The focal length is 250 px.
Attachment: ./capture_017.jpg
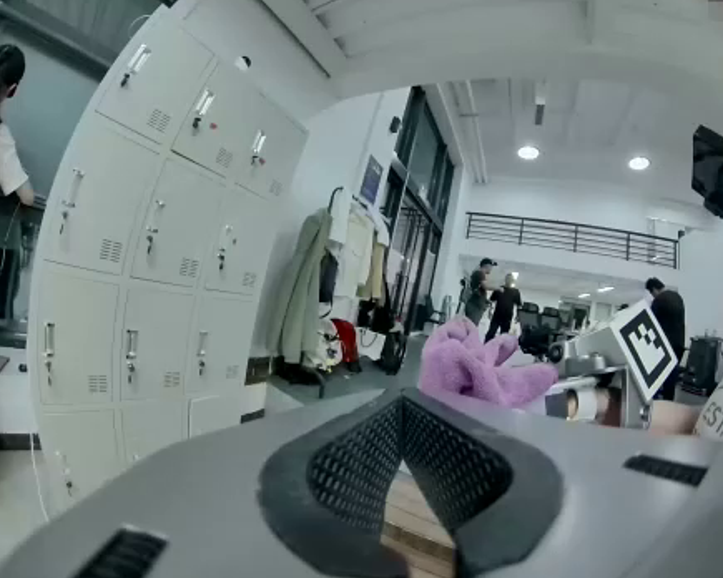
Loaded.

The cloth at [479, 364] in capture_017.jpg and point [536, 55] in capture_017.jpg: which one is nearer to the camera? the cloth at [479, 364] in capture_017.jpg
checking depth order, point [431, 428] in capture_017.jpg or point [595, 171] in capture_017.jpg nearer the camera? point [431, 428] in capture_017.jpg
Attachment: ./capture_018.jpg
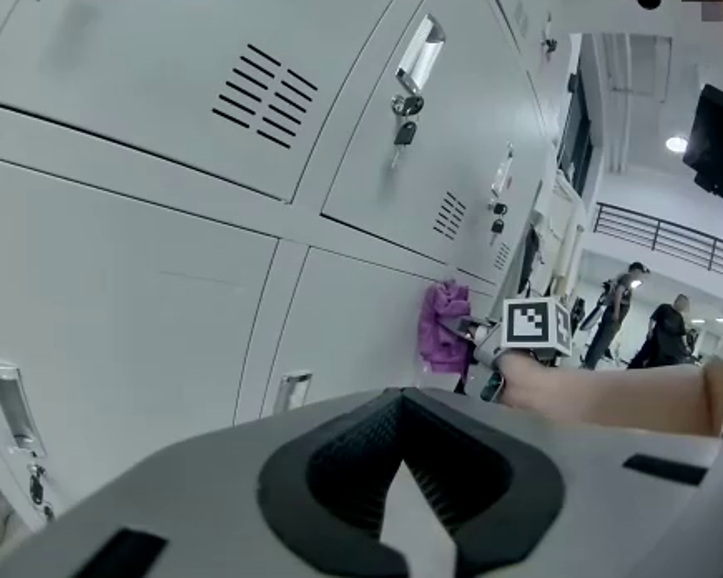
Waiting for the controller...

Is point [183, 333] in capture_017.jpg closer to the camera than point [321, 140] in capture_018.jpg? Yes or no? no
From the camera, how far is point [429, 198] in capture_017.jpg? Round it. 4.7m
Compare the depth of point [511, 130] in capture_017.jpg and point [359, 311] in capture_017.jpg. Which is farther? point [511, 130] in capture_017.jpg
